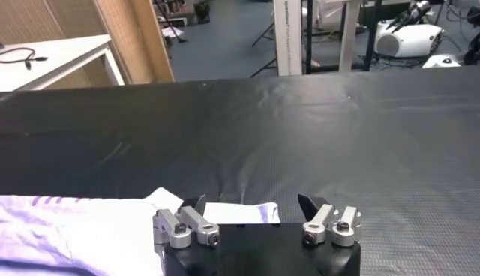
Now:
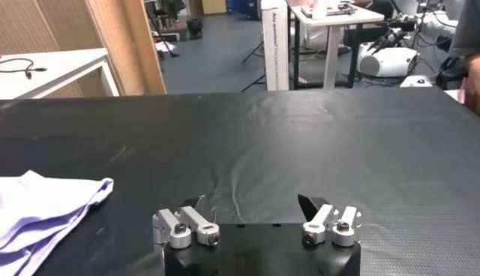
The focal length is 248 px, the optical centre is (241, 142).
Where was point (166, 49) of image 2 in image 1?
[174, 34]
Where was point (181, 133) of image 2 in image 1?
[183, 126]
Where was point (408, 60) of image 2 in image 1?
[431, 38]
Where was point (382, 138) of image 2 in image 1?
[421, 130]
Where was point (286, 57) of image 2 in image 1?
[299, 38]
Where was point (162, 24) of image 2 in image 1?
[169, 9]
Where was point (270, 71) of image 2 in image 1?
[282, 54]
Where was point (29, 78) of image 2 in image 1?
[29, 68]
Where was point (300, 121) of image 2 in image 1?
[319, 111]
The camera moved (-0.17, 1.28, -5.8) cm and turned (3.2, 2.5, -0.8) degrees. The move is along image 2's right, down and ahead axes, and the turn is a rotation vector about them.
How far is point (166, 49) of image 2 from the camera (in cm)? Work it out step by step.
Same point in image 1: (174, 34)
Lens distortion: small
Corrected for the turn = (174, 34) rotated by (-3.2, -2.5, 0.8) degrees = (165, 48)
Disparity in x = 165 - 166 = -1 px, too small to triangulate
Estimated depth ~ 402.2 cm
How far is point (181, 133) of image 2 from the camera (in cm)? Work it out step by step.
Same point in image 1: (183, 126)
Lens distortion: small
Corrected for the turn = (183, 126) rotated by (-3.2, -2.5, 0.8) degrees = (172, 139)
Disparity in x = 172 - 181 = -9 px, too small to triangulate
Estimated depth ~ 46.8 cm
